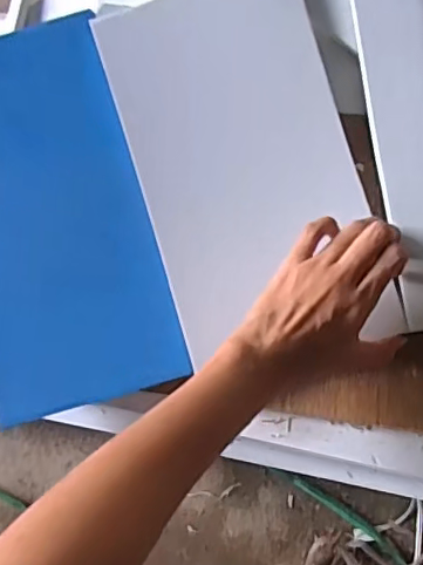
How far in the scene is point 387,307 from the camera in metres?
0.45

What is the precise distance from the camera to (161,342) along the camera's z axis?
0.48m

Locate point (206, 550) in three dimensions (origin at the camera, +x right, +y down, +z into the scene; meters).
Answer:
(-0.003, 0.231, 0.542)

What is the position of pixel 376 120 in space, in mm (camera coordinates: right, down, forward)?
(120, -114, 473)

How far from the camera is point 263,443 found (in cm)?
49.3

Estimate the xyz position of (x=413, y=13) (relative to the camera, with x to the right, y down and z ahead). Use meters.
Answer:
(0.142, -0.185, 0.465)

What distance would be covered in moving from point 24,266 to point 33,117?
0.377 feet

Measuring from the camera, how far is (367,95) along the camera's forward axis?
47.8 centimetres

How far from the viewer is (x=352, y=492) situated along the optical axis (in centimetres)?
52.7

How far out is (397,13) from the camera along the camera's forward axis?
0.47m

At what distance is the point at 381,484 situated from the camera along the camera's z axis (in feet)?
1.55

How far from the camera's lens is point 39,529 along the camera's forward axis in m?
0.29

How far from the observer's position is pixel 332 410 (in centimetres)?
46.5
